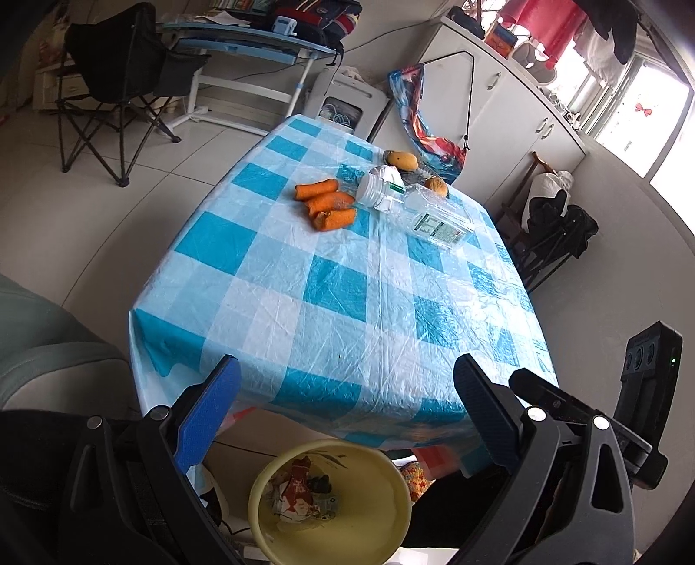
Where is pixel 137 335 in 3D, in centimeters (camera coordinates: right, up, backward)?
(-14.0, -3.6, -13.7)

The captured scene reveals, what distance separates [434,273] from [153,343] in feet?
0.964

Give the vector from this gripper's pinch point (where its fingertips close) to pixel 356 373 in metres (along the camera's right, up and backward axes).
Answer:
(0.008, -0.030, -0.053)

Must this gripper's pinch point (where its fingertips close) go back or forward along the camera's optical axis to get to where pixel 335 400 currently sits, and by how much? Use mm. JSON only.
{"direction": "forward", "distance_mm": 41}

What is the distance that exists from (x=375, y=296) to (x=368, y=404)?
3.95 inches

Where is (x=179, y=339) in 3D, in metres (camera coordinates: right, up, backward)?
(-0.105, -0.036, -0.144)

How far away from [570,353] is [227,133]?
218.1cm

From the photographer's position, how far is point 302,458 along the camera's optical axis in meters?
0.417

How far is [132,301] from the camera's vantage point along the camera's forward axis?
514 millimetres

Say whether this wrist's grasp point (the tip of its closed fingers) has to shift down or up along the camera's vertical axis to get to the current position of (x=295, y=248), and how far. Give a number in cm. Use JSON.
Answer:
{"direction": "up", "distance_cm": 6.5}

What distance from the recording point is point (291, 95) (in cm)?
106.2

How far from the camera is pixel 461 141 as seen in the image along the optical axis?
3.800 ft

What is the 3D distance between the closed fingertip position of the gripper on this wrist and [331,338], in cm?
6.5

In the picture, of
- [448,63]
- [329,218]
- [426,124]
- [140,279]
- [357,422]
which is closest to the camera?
[357,422]

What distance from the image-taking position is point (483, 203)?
1.429m

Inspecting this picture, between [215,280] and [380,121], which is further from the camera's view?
[380,121]

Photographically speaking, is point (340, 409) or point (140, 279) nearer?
point (340, 409)

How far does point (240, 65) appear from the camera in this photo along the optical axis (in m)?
1.026

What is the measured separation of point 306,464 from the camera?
41.3 centimetres

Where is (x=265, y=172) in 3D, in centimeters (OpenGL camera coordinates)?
(-9.7, 13.1, -29.2)

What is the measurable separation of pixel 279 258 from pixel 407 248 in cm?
16.5

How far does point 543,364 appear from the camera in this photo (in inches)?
11.48

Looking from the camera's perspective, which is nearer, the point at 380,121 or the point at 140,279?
the point at 140,279

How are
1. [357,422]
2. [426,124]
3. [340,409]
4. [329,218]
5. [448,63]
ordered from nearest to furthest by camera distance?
[340,409] → [357,422] → [329,218] → [448,63] → [426,124]

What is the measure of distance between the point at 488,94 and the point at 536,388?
141.9cm

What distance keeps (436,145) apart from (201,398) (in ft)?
4.566

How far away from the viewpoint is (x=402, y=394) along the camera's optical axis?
0.187 m
